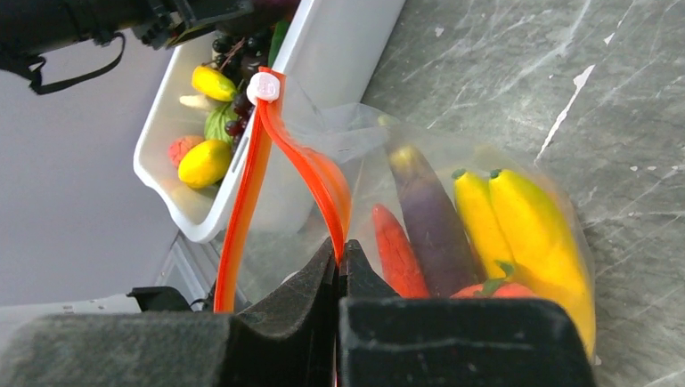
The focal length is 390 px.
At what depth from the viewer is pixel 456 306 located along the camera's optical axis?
0.04 metres

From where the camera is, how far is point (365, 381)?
0.03 metres

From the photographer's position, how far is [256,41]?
0.49 metres

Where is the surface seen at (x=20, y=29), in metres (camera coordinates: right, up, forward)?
(-0.233, 0.119, 0.288)

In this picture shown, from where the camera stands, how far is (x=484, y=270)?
0.25 meters

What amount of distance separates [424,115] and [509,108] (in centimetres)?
9.6

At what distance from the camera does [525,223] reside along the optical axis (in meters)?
0.23

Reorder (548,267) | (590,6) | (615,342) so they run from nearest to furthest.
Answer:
(548,267)
(615,342)
(590,6)

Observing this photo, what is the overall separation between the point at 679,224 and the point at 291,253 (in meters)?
0.41

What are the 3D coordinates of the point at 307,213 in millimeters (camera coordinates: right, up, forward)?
(-45, -25, 504)

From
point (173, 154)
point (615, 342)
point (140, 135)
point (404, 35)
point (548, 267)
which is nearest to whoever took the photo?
point (548, 267)

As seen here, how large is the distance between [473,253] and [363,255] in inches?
5.89

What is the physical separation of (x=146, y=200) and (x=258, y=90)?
60.5cm

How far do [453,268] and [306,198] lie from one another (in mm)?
271

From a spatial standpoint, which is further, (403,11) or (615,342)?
(403,11)

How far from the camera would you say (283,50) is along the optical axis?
1.252 ft

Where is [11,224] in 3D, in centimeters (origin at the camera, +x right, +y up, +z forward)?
(-50.1, -4.7, 59.8)

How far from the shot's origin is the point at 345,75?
0.46m

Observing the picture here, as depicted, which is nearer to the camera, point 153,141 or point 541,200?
point 541,200

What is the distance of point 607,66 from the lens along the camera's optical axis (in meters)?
0.31

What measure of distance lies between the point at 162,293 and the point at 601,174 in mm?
487

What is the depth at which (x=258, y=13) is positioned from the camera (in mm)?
456

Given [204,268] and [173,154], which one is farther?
[204,268]
